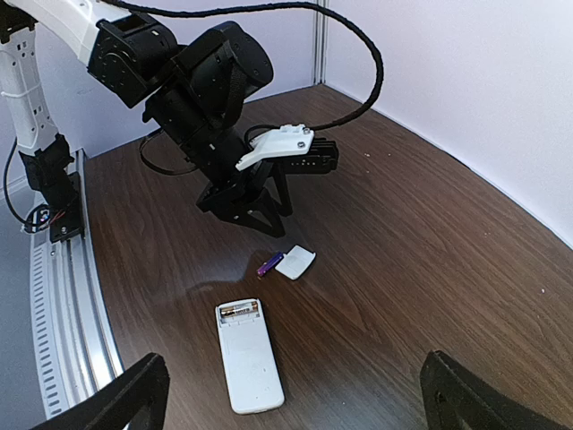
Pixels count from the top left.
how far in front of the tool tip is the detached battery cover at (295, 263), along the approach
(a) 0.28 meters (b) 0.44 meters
a
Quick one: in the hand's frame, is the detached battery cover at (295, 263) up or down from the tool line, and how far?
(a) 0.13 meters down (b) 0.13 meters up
a
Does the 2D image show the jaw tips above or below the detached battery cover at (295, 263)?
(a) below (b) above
a
